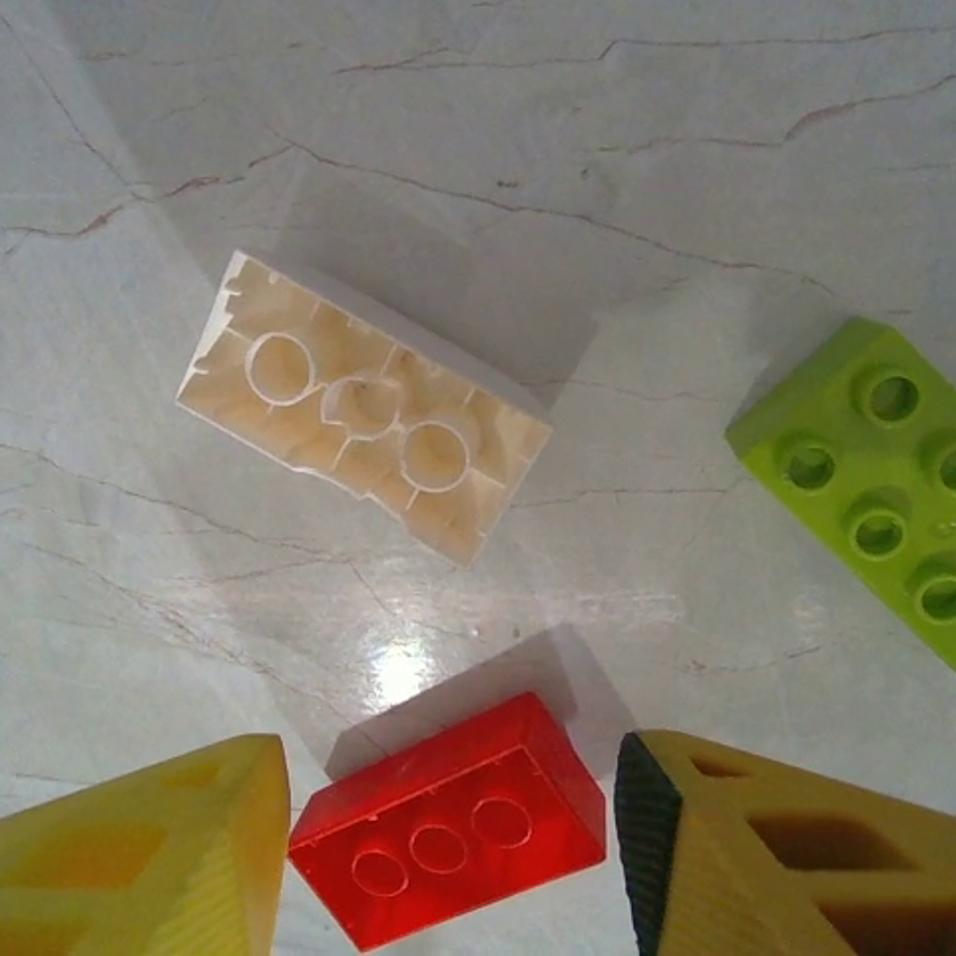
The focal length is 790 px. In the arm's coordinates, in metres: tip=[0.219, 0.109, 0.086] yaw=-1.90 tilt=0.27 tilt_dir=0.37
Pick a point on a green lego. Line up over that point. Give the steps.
Green lego: pixel (919, 498)
Spot straight below the gripper: (515, 554)
Error right in the picture: about 0.068 m
Error up in the picture: about 0.021 m
Picture right, in the arm's axes = (cos(yaw), sin(yaw)) = (cos(-1.90), sin(-1.90)) = (-0.323, -0.946)
Picture up, in the arm's axes = (-sin(yaw), cos(yaw)) = (0.946, -0.323)
Move = error right * picture right + error up * picture up = 0.068 * (-0.323, -0.946) + 0.021 * (0.946, -0.323) = (-0.002, -0.071) m
Goal = tip + move = (0.219, 0.109) + (-0.002, -0.071) = (0.217, 0.038) m
Distance to move = sqrt((-0.002)^2 + (-0.071)^2) = 0.071 m
Lined up already (within 0.02 m)? 0.071 >= 0.02, so no
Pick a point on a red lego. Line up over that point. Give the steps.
Red lego: pixel (451, 837)
Spot straight below the gripper: (515, 554)
Error right in the picture: about -0.012 m
Error up in the picture: about -0.057 m
Picture right, in the arm's axes = (cos(yaw), sin(yaw)) = (cos(-1.90), sin(-1.90)) = (-0.323, -0.946)
Picture up, in the arm's axes = (-sin(yaw), cos(yaw)) = (0.946, -0.323)
Move = error right * picture right + error up * picture up = -0.012 * (-0.323, -0.946) + (-0.057) * (0.946, -0.323) = (-0.050, 0.030) m
Goal = tip + move = (0.219, 0.109) + (-0.050, 0.030) = (0.169, 0.139) m
Distance to move = sqrt((-0.050)^2 + 0.030^2) = 0.058 m
Lined up already (within 0.02 m)? 0.058 >= 0.02, so no
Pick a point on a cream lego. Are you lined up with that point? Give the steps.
Cream lego: pixel (361, 409)
Spot straight below the gripper: (515, 554)
Error right in the picture: about -0.027 m
Error up in the picture: about 0.034 m
Picture right, in the arm's axes = (cos(yaw), sin(yaw)) = (cos(-1.90), sin(-1.90)) = (-0.323, -0.946)
Picture up, in the arm's axes = (-sin(yaw), cos(yaw)) = (0.946, -0.323)
Move = error right * picture right + error up * picture up = -0.027 * (-0.323, -0.946) + 0.034 * (0.946, -0.323) = (0.041, 0.015) m
Goal = tip + move = (0.219, 0.109) + (0.041, 0.015) = (0.260, 0.124) m
Distance to move = sqrt(0.041^2 + 0.015^2) = 0.044 m
Lined up (within 0.02 m)? 0.044 >= 0.02, so no
